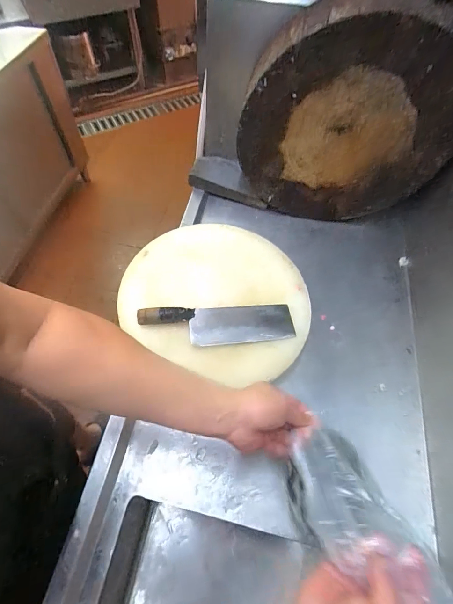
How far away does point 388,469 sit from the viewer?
57.3 cm

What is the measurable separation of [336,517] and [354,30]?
66.2 centimetres

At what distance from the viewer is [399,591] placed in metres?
0.316

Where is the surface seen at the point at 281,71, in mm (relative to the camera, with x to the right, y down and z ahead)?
(95, -407, 556)

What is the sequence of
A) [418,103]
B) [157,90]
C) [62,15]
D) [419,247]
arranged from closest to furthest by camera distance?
[418,103], [419,247], [62,15], [157,90]

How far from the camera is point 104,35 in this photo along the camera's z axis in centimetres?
191.9

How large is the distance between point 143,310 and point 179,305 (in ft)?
0.239

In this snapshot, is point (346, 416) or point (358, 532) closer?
point (358, 532)

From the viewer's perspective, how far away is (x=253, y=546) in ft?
2.366

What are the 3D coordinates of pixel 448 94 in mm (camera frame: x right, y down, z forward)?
(373, -352, 554)

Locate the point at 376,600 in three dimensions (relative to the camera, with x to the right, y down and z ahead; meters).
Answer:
(0.127, 0.256, 0.294)

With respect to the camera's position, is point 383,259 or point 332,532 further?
point 383,259

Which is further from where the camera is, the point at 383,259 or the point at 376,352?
the point at 383,259

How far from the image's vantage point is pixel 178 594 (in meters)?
0.682

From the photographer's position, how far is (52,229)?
1.653 meters

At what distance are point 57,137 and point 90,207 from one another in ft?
1.394

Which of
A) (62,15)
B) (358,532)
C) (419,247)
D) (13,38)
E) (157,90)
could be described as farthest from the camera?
(157,90)

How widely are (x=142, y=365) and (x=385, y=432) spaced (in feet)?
1.566

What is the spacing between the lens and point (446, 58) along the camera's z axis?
0.508 metres

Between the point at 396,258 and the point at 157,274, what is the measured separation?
55.1 centimetres

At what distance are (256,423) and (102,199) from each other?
173.9cm

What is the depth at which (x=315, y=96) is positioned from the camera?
589 mm

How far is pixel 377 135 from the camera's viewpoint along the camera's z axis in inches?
25.00
